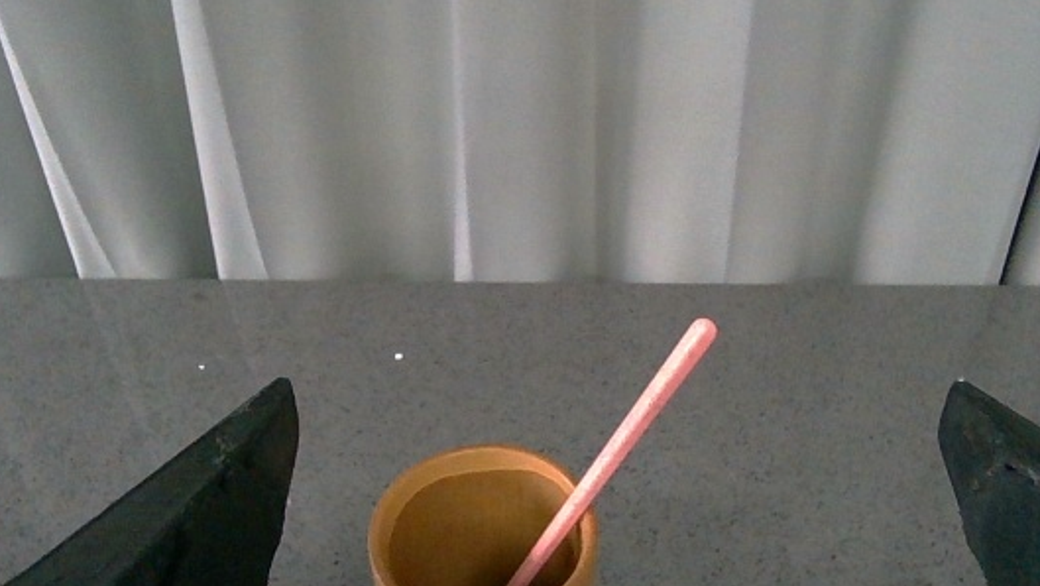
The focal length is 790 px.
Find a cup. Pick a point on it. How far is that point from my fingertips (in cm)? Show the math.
Where the fingertips would meet: pixel (600, 402), depth ≈ 10.0 cm
Cup: pixel (457, 522), depth ≈ 31.7 cm
Ahead = object depth - fingertip depth = 31.7 - 10.0 = 21.7 cm
Right of the fingertips ≈ -4.1 cm
Down from the fingertips ≈ 9.7 cm
Straight-line distance = √(ahead² + right² + down²) = √(21.7² + (-4.1)² + 9.7²) = 24.1 cm
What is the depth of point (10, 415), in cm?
53.4
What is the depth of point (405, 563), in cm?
29.9
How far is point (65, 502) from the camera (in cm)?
46.7
